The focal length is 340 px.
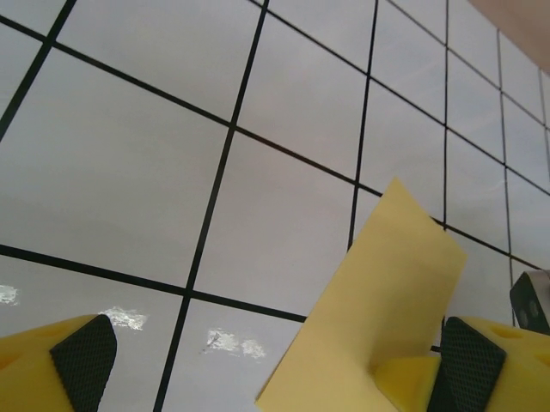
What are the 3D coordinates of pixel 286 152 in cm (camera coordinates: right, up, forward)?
(0.9, 3.6, 22.1)

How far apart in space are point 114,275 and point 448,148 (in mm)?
298

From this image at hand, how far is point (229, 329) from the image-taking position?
0.582ft

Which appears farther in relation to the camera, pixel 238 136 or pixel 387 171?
pixel 387 171

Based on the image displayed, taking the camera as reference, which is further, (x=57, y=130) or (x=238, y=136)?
(x=238, y=136)

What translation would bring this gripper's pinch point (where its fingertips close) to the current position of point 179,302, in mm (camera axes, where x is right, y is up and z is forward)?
(-48, -13, 74)

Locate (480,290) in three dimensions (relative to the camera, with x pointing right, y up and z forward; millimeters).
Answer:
(180, -72, 292)

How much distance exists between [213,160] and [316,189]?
0.072m

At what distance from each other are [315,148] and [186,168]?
0.306 ft

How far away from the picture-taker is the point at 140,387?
15.2 centimetres

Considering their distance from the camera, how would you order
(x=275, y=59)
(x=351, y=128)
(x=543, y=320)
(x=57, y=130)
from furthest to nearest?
(x=351, y=128) > (x=275, y=59) > (x=543, y=320) > (x=57, y=130)

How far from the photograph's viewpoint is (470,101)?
355 millimetres

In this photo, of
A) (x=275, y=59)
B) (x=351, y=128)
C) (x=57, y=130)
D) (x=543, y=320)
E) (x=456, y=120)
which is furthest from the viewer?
(x=456, y=120)

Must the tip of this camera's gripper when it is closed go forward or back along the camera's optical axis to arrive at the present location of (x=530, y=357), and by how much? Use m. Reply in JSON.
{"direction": "back", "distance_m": 0.026}

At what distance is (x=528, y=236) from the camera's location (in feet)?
1.162

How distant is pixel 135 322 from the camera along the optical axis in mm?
156

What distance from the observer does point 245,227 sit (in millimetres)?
195

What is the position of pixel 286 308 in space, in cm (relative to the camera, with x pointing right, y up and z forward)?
(0.8, -5.8, 19.7)

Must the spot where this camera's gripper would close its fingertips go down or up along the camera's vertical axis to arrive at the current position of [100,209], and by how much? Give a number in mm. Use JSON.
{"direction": "up", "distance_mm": 33}

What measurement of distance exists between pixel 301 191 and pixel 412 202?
0.352 feet

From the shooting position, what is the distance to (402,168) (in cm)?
27.5

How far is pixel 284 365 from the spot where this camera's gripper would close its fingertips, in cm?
10.9

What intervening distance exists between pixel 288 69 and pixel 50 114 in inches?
5.89

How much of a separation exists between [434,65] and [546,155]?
21.3cm

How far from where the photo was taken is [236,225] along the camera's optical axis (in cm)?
19.3

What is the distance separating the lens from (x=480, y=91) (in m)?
0.372

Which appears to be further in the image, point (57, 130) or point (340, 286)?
point (340, 286)
